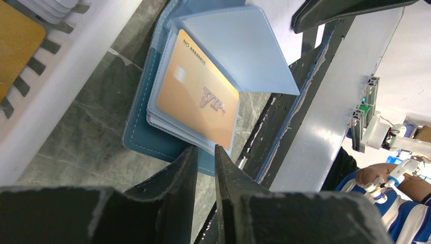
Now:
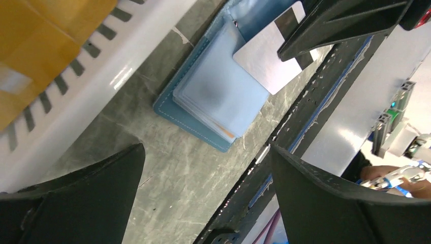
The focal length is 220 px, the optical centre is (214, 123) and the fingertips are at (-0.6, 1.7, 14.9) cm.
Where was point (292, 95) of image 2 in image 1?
[259, 104]
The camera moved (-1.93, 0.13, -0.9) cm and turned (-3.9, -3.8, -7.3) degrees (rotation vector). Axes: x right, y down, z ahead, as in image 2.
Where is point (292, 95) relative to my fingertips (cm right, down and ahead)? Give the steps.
In image 1: (259, 104)
Lens distortion: small
Without the rotation = (259, 104) rotated by (3.9, 3.8, 7.3) degrees = (278, 95)
Shift in x = 278 - 292 = -14 px
Pixels from centre = 278 - 214 = 64 px
Depth = (focal length * move right - pixels from centre * move ahead) / shift = (220 * (-1.93) - 64 * (-0.9)) / (-14) = (-424.6 - (-57.6)) / (-14) = -367 / (-14) = 26.2 cm
Right of the camera = (x - centre x) * depth / focal length = (292 - 214) * 26.2 / 220 = 9.3 cm
Down from the camera = (y - centre y) * depth / focal length = (95 - 123) * 26.2 / 220 = -3.3 cm
Offset = (right, down, depth) - fingertips = (9.3, -3.3, 26.2) - (-0.6, 1.7, 14.9) = (9.9, -5.0, 11.3) cm
Between the fingers? no
